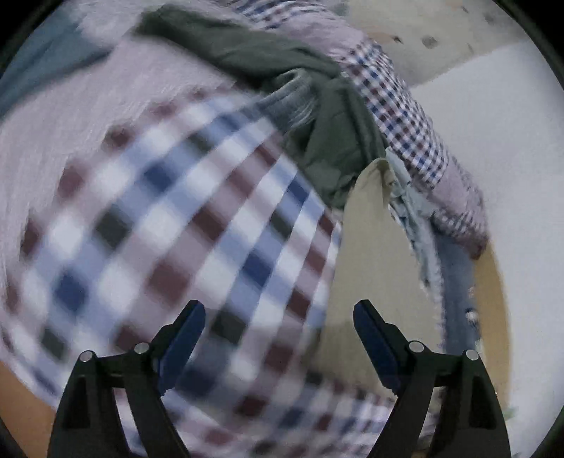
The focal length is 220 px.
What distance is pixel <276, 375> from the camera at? about 14.7 centimeters
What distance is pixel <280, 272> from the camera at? about 17.5 centimeters
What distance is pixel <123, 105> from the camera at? about 11.7 centimeters
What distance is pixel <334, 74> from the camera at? about 22.7 centimeters
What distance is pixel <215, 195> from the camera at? about 15.5 centimeters
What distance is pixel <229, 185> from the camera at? about 16.6 centimeters
